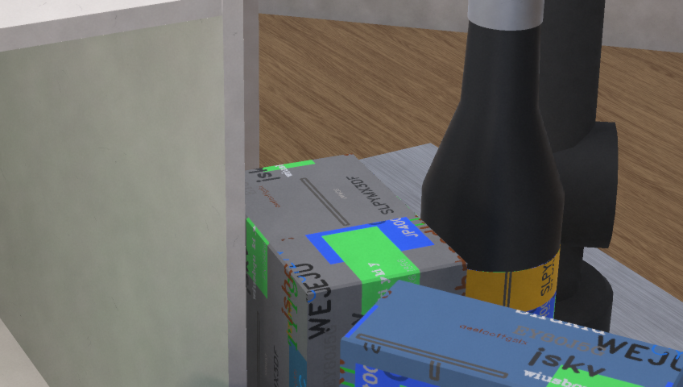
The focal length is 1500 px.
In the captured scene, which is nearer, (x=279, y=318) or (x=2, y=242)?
(x=279, y=318)

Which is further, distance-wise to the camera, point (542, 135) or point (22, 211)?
point (22, 211)

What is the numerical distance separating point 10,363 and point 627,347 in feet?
1.327

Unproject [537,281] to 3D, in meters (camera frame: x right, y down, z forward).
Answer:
(0.081, 0.037, 0.624)

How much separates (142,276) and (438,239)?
0.404ft

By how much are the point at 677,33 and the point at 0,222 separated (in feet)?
10.619

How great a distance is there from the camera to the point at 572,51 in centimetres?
71.0

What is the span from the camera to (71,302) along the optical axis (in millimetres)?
666

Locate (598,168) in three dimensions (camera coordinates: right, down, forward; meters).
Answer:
(0.123, -0.012, 0.719)

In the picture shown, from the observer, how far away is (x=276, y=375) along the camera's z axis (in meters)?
0.530

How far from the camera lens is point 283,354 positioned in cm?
51.9

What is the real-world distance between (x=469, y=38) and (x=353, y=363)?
0.687 ft

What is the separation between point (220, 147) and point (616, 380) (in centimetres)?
15.2

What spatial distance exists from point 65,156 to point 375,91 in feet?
9.569

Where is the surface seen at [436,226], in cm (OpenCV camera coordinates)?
(3.9, 1.4, 62.1)

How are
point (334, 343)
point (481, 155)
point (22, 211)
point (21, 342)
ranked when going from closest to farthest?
point (334, 343) → point (481, 155) → point (22, 211) → point (21, 342)

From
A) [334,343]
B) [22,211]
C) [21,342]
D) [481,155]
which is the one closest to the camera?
[334,343]

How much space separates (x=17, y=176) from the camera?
70.0 centimetres

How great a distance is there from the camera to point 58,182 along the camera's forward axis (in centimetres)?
64.6

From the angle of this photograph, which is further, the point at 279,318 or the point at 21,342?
the point at 21,342

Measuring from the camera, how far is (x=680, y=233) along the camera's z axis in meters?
2.900

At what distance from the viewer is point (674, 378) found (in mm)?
410

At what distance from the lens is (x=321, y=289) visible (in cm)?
48.9
